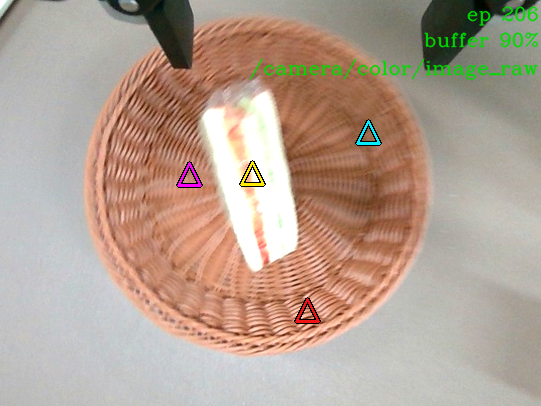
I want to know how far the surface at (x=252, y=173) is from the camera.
28.2 centimeters
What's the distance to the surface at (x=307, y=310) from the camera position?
33.7 centimeters
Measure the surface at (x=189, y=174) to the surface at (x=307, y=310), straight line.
16.3 centimeters
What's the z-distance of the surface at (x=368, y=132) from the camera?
38.0 centimeters
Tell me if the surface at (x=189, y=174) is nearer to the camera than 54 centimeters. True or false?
true
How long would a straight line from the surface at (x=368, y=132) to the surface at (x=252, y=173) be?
15.4 centimeters
